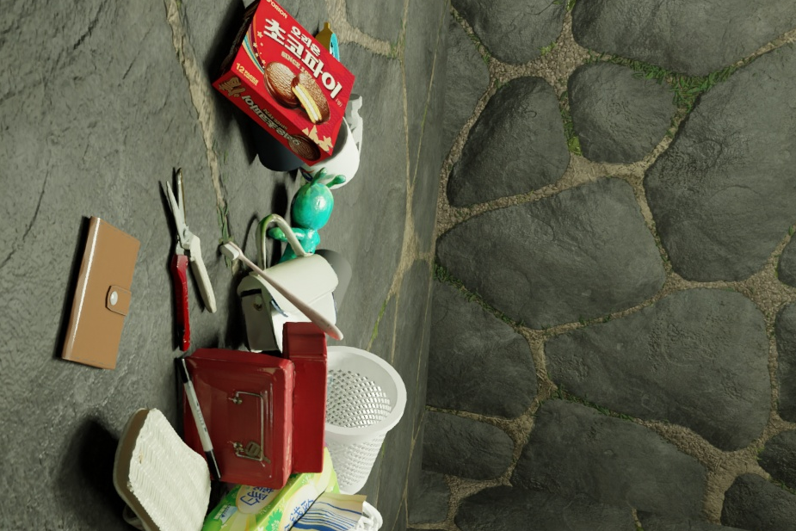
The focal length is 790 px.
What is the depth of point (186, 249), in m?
0.833
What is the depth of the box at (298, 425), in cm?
107.7
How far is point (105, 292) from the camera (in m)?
0.672
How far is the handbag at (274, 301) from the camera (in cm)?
104.8
